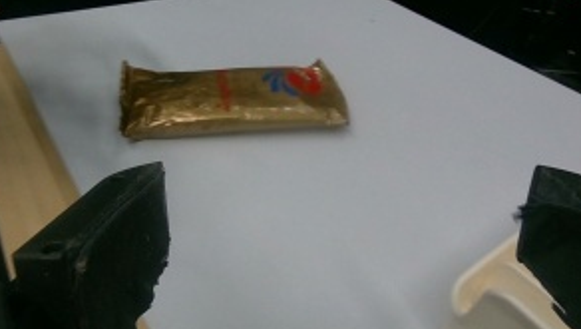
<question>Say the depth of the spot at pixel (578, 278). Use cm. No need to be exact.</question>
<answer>8 centimeters</answer>
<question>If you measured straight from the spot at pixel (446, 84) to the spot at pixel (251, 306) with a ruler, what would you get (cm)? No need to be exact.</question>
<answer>34 centimeters</answer>
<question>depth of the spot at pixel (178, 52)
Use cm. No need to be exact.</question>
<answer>48 centimeters</answer>
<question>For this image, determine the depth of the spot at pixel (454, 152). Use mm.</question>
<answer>376 millimeters</answer>
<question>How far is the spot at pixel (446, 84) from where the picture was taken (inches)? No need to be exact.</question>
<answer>18 inches</answer>
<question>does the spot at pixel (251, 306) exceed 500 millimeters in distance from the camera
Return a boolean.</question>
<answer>false</answer>
